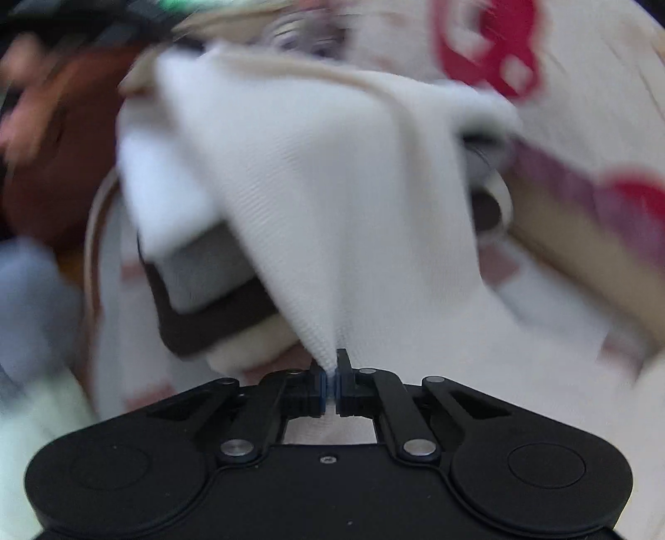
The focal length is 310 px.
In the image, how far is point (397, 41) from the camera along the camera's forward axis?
0.382 meters

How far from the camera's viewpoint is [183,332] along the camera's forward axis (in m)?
0.192

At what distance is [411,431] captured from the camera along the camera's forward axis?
0.061 metres

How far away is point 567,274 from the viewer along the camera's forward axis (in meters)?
0.298

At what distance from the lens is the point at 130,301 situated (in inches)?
13.02

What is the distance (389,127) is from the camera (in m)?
0.156

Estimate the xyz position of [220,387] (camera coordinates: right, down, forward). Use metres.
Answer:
(-0.030, 0.029, 0.083)

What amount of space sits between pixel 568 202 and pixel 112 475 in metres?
0.415

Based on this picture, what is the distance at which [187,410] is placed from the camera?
2.91 inches

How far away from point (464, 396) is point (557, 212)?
1.103ft

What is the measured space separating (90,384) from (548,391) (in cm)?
44.7

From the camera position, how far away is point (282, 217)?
11.8 centimetres

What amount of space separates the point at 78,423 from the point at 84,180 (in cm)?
40.9

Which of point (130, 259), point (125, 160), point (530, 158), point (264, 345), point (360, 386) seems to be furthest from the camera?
point (130, 259)

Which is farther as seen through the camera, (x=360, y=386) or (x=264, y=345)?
(x=264, y=345)

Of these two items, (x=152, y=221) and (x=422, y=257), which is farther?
(x=422, y=257)

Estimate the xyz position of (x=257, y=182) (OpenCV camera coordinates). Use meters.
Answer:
(-0.027, -0.042, 0.118)

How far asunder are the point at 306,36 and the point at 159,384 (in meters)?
0.620

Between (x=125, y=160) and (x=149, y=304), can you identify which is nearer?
(x=125, y=160)

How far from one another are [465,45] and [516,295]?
343 mm

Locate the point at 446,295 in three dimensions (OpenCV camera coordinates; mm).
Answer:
(81, 5, 194)

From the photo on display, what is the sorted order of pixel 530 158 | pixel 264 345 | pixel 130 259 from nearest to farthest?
pixel 264 345, pixel 530 158, pixel 130 259

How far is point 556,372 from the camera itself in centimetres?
23.1
